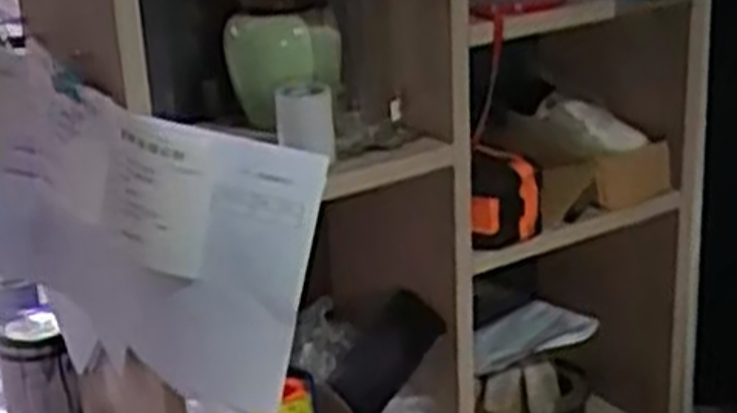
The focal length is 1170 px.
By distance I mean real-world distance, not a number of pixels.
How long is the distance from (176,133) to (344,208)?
1.176 ft

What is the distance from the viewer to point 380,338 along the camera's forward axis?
46.77 inches

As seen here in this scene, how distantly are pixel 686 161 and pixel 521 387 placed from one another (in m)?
0.303

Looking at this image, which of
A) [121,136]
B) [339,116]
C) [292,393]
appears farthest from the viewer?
[339,116]

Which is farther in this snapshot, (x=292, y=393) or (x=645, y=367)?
(x=645, y=367)

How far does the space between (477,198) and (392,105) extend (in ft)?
0.383

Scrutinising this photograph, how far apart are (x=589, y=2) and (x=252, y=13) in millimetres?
323

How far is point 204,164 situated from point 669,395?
0.749 m

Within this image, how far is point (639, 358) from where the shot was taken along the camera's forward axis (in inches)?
52.79

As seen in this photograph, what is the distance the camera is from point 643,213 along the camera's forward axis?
1220 mm

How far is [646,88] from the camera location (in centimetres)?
126.9

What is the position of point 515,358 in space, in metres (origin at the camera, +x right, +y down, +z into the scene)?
(0.156, 0.161, 1.236)

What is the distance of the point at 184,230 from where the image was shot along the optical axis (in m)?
0.845

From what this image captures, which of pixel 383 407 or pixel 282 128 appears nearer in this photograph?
pixel 282 128

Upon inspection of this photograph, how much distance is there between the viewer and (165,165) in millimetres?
850

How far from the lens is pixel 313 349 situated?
1.206 m

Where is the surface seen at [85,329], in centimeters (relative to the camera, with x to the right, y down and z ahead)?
(-26.0, 11.3, 107.2)

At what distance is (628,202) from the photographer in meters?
1.218

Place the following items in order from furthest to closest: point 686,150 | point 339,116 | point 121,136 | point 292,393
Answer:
point 686,150 > point 339,116 > point 292,393 > point 121,136

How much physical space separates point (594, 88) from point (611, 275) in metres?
0.204

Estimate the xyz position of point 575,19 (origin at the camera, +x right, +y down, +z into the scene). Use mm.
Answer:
(201, -181, 1132)

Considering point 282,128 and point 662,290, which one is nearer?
point 282,128

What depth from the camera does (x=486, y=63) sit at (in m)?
1.059
